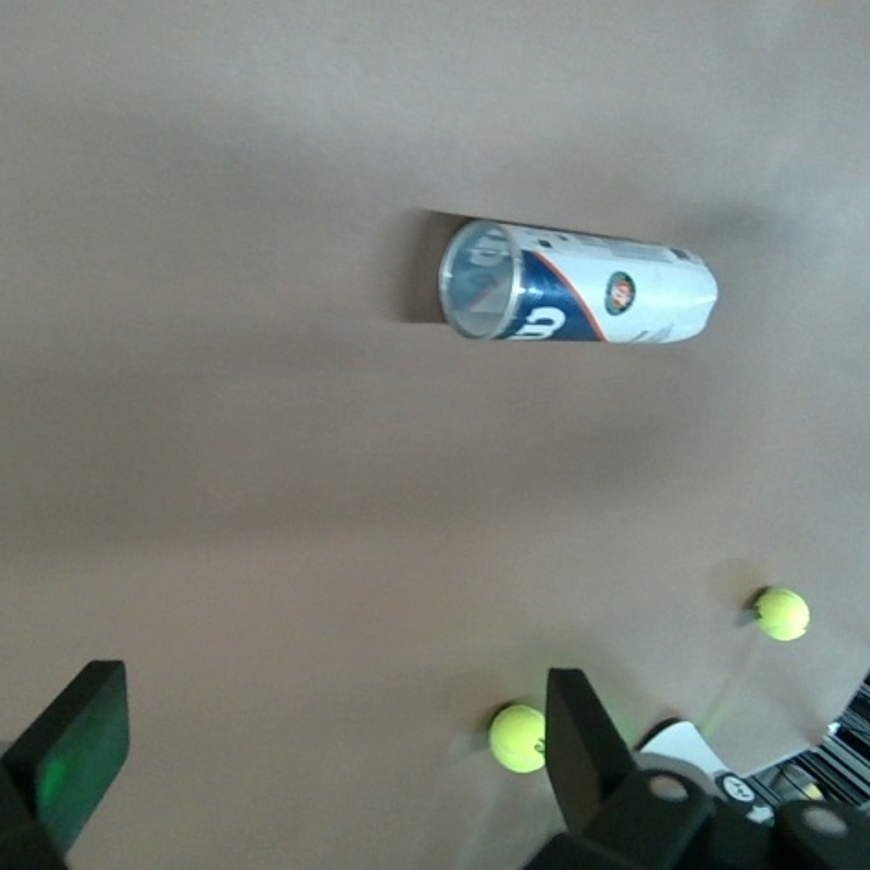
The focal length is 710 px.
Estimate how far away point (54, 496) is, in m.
0.414
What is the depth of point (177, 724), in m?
0.542
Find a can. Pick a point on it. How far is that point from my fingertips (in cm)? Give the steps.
Where the fingertips would meet: pixel (337, 706), depth: about 16.4 cm
Can: pixel (579, 292), depth: about 45.6 cm
Forward = object depth - fingertip depth = 45.6 - 16.4 = 29.2 cm
Right of the fingertips: about 13.7 cm
Down from the fingertips: about -15.5 cm
Total distance = sqrt(forward^2 + right^2 + down^2) = sqrt(29.2^2 + 13.7^2 + (-15.5)^2) = 35.8 cm
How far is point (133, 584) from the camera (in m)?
0.468
